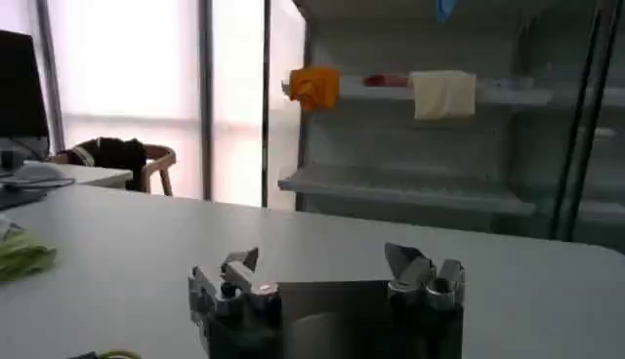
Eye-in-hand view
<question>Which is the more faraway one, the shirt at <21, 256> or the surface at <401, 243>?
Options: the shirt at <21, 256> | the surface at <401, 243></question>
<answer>the surface at <401, 243></answer>
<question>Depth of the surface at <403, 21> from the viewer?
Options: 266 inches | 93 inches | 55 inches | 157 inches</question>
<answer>55 inches</answer>
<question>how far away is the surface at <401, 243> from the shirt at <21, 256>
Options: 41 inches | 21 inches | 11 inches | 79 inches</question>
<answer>21 inches</answer>
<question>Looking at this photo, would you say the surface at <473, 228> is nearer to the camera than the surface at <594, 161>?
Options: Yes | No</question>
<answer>No</answer>
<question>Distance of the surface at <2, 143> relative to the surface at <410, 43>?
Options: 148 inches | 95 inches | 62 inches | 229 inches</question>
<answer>62 inches</answer>
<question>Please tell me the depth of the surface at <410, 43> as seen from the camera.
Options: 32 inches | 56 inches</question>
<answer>56 inches</answer>
